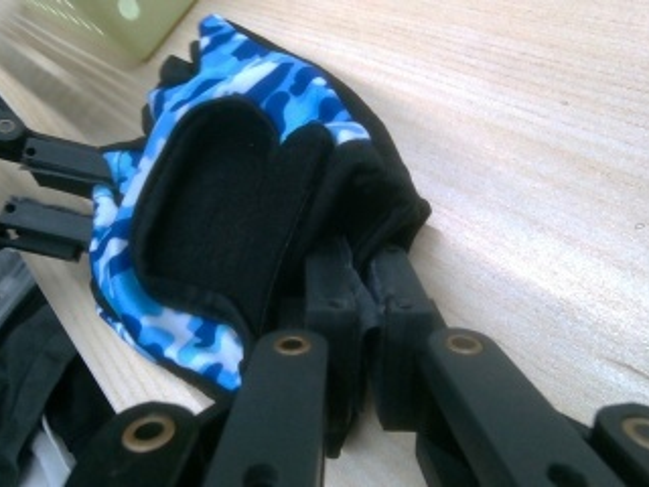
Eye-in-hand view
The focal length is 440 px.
Between the point at 428,352 and the point at 548,372, the object deeper in the scene is the point at 548,372.
The distance from the camera to the point at 485,72 is 13.3 centimeters.
Taking depth into account, the point at 386,185 and the point at 428,352 are 3.9 centimeters apart.
For the point at 242,331 versus the point at 420,102, the deeper object is the point at 420,102.
The point at 258,240 lies at roughly 9.6 centimeters from the camera.
The picture puts the point at 386,185 at a depth of 9.5 centimeters.
